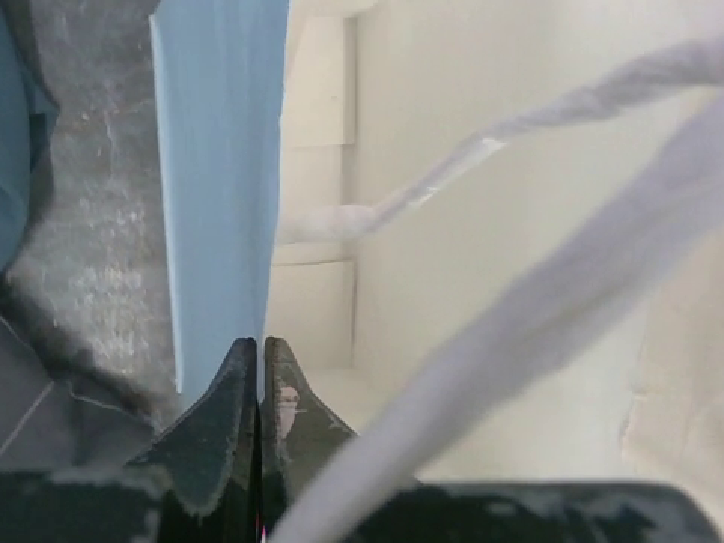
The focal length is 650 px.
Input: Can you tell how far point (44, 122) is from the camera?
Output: about 34.9 cm
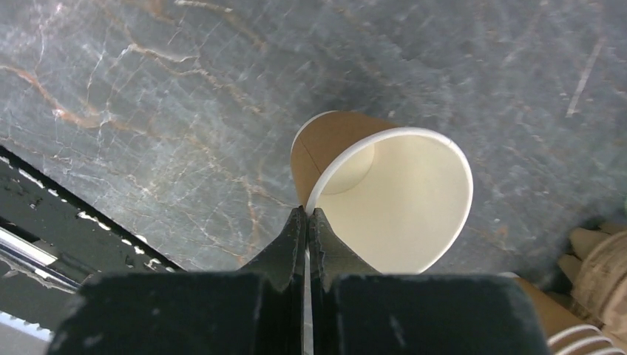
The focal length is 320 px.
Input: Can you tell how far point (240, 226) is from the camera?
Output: about 27.6 cm
